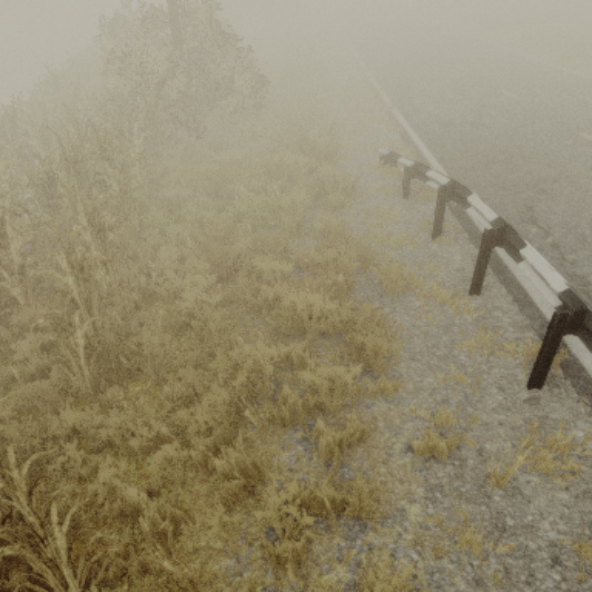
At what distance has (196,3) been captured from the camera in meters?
15.5

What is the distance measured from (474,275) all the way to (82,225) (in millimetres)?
5169

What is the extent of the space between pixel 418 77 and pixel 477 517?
66.3 feet

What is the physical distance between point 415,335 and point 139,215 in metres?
5.67

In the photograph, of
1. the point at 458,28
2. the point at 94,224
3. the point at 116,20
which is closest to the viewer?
the point at 94,224

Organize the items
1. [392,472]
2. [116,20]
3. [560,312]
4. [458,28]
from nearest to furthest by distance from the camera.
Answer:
[392,472]
[560,312]
[116,20]
[458,28]

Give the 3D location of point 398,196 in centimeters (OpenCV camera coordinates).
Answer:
(201, -195, 1071)

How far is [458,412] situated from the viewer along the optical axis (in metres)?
5.25

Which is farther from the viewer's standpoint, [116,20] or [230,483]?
[116,20]

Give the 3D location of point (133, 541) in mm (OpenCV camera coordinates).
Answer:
(-1322, 2001, 3678)

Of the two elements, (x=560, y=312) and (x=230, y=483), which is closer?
(x=230, y=483)

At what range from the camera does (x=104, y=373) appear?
5.69 meters

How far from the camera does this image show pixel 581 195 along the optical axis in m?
9.77

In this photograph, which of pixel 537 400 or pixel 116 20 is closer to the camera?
pixel 537 400

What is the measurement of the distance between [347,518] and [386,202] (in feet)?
24.5

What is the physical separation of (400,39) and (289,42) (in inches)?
282

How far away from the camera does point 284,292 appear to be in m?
6.85

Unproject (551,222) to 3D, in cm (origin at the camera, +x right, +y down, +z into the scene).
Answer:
(408, -112, 884)

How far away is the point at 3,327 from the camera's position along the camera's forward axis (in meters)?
5.99

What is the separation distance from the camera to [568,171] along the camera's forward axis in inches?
427

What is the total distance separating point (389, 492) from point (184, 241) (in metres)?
6.49

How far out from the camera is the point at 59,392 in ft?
17.8

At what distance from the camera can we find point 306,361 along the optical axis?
226 inches
